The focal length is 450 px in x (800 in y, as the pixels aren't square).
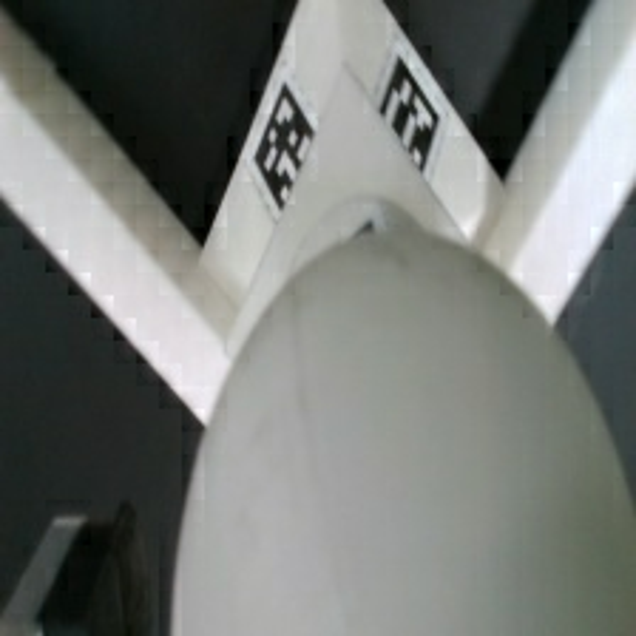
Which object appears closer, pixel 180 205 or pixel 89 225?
pixel 89 225

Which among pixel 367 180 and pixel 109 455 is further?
pixel 109 455

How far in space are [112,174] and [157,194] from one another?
20mm

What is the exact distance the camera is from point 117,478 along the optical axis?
20.8 cm

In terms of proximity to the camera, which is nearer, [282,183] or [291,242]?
[291,242]

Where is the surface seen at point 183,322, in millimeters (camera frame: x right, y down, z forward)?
(-49, 2, 159)

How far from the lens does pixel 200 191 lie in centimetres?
18.0

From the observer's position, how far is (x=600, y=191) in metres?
0.144

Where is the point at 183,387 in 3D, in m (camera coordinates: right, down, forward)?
(-0.051, 0.015, 0.163)

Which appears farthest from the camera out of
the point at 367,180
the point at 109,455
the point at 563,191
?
the point at 109,455

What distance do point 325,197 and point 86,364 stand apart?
0.134 metres

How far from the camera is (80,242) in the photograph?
0.152 m

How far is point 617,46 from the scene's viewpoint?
0.140 meters

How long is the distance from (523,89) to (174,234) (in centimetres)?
13.7

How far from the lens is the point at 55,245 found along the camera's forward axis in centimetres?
15.2

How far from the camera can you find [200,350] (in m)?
0.160

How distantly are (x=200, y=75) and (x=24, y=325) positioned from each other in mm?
100

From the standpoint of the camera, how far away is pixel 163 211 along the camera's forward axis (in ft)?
0.578

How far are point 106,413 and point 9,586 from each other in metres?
0.080

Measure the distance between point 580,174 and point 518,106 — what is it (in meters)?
0.035

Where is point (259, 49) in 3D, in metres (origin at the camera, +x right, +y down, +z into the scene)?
(-0.024, -0.056, 0.169)

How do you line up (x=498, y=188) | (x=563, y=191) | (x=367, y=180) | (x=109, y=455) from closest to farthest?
(x=367, y=180) < (x=563, y=191) < (x=498, y=188) < (x=109, y=455)

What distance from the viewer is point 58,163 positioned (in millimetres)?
147
